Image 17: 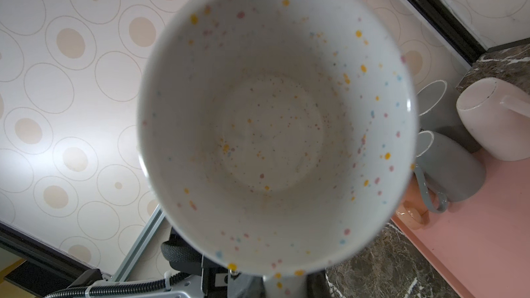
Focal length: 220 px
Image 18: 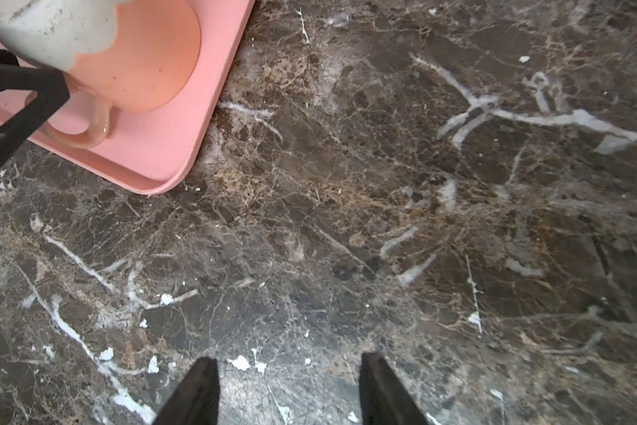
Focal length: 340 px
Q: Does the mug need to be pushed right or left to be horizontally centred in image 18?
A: right
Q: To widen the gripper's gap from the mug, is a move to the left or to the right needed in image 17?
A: left
